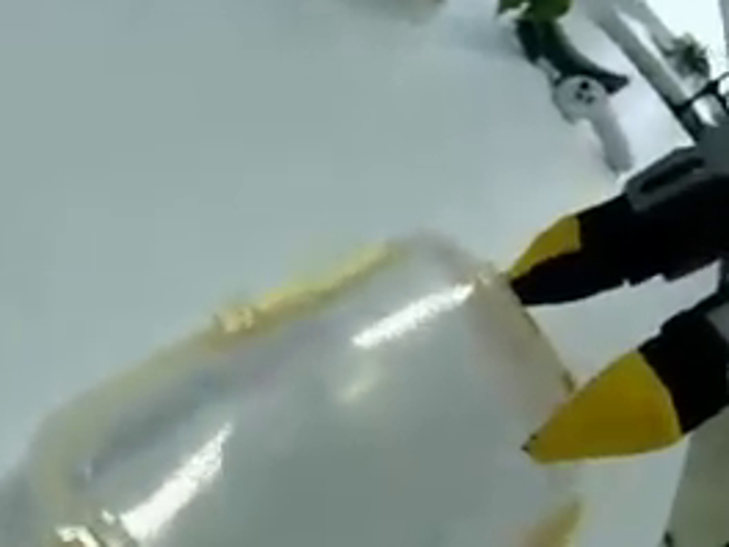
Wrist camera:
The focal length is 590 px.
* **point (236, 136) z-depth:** 0.294m
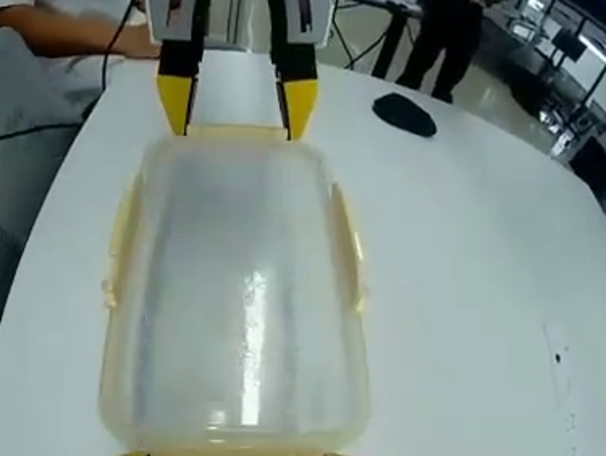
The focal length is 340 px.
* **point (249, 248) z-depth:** 0.216m
